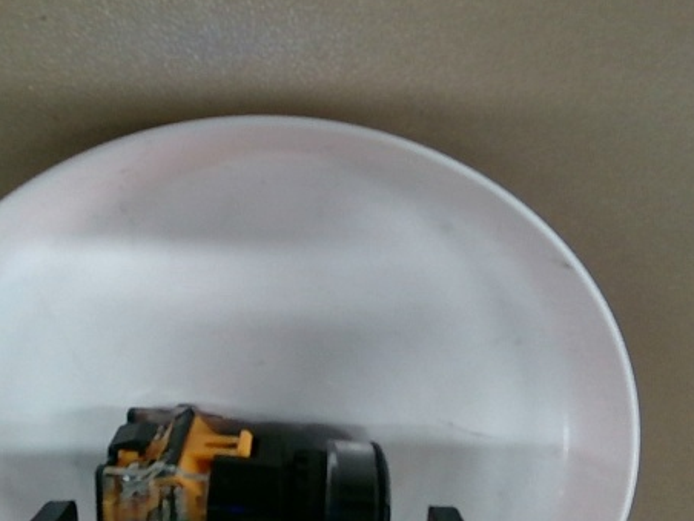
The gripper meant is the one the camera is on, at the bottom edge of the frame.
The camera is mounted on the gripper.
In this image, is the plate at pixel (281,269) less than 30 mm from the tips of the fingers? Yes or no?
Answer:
No
